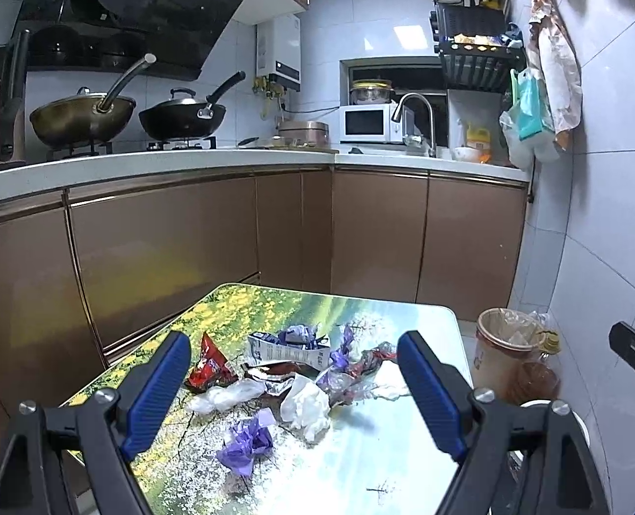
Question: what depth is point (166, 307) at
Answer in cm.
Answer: 64 centimetres.

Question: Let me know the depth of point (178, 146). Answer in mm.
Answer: 929 millimetres.

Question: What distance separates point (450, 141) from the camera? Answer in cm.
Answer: 159 centimetres.

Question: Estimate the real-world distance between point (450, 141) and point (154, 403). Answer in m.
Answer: 1.89 metres.

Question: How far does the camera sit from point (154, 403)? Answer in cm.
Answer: 8 centimetres.

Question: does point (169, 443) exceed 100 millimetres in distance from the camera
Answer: Yep.

